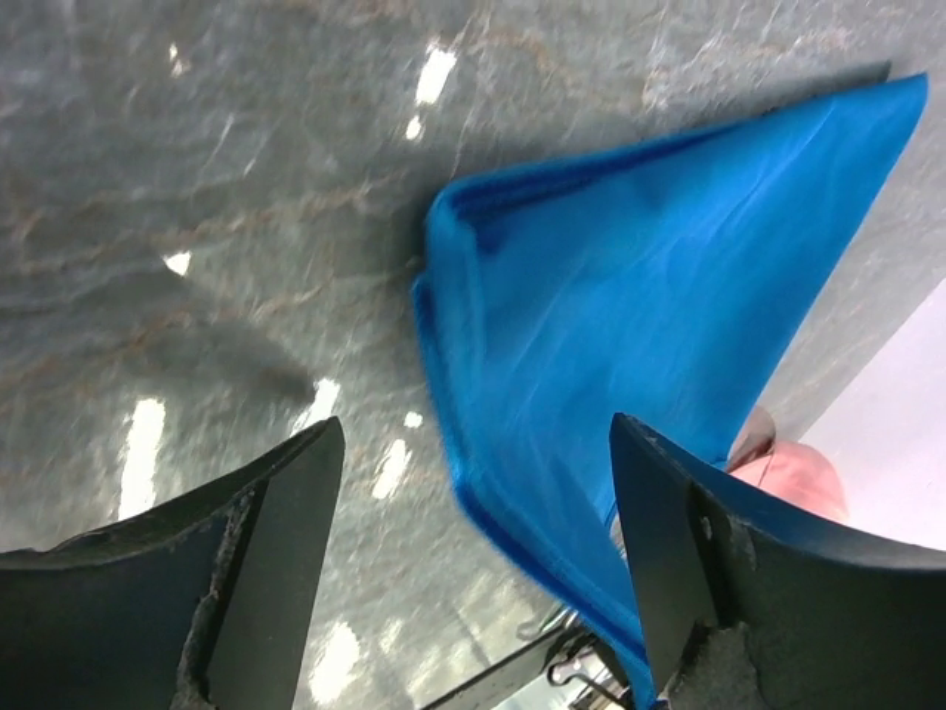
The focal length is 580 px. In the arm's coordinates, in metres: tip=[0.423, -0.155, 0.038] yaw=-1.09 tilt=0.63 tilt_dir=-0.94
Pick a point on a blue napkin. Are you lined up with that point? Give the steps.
Blue napkin: at (642, 280)
Going straight down, the gripper lands at: (434, 384)
Error right in the image: about 0.087 m
Error up in the image: about -0.006 m (measured parallel to the ground, though from here the point appears above the landing spot)
Image right, in the arm's axes = (cos(yaw), sin(yaw)) = (cos(-1.09), sin(-1.09)) = (0.462, -0.887)
Image up, in the arm's axes = (-sin(yaw), cos(yaw)) = (0.887, 0.462)
Move = error right * image right + error up * image up = 0.087 * (0.462, -0.887) + (-0.006) * (0.887, 0.462) = (0.035, -0.080) m
Target = tip + move = (0.423, -0.155) + (0.035, -0.080) = (0.458, -0.235) m
Length of the move = sqrt(0.035^2 + (-0.080)^2) = 0.087 m
Lined up (within 0.02 m)? 0.087 >= 0.02, so no
